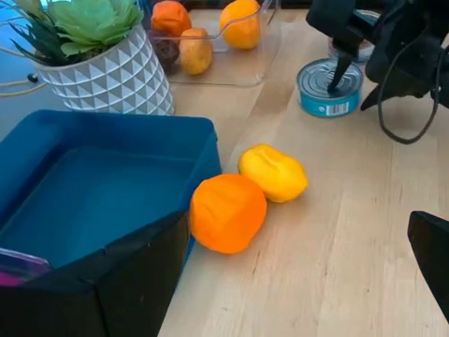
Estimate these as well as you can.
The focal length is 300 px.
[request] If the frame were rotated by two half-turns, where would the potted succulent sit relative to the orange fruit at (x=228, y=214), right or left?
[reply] left
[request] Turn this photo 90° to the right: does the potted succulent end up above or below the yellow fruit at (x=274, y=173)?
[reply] above
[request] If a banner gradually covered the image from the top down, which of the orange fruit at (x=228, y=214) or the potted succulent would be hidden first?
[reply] the potted succulent
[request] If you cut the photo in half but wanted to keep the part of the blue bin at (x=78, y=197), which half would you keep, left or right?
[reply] left
